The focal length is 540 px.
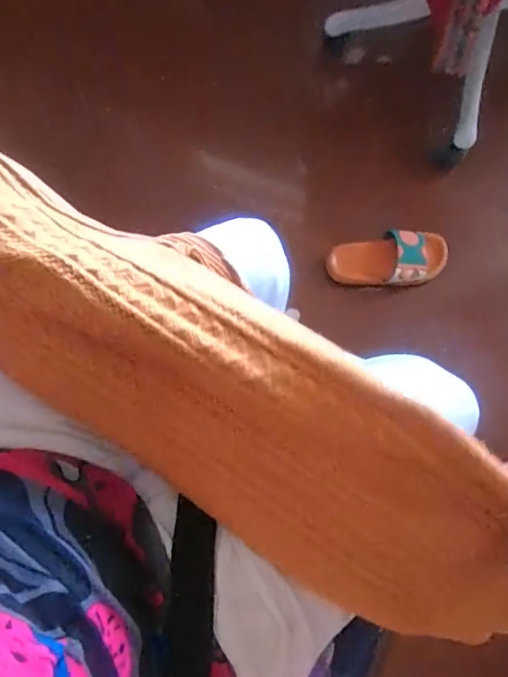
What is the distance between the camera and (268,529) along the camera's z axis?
362mm

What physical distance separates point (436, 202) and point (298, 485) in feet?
3.227

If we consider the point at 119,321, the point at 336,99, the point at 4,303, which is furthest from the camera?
the point at 336,99

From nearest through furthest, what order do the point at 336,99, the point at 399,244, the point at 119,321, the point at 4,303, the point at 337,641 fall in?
the point at 119,321, the point at 4,303, the point at 337,641, the point at 399,244, the point at 336,99

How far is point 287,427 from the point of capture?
0.348 meters

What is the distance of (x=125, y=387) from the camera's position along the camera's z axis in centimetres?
35.8

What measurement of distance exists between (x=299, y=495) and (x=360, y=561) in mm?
63

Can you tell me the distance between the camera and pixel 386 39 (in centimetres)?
117.0

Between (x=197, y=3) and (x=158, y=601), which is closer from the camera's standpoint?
(x=158, y=601)

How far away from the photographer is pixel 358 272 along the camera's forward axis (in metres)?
1.027

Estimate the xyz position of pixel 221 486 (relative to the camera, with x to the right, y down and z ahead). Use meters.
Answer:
(-0.023, 0.103, 0.367)

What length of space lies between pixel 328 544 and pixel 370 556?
30 mm

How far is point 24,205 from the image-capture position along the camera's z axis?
13.82 inches

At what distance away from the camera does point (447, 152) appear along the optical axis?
1.169 meters

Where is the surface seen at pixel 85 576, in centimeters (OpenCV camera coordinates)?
(-9.7, 13.7, 29.7)

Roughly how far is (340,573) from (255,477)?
9.1cm

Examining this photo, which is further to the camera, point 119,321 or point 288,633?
point 288,633

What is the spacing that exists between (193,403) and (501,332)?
3.088 feet

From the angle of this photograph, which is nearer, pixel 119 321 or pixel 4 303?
pixel 119 321

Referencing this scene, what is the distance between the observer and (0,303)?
351 millimetres

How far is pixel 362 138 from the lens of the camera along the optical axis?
1262 mm

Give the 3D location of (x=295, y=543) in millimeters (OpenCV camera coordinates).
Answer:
(28, 141, 362)

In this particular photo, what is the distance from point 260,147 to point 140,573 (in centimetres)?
120.0
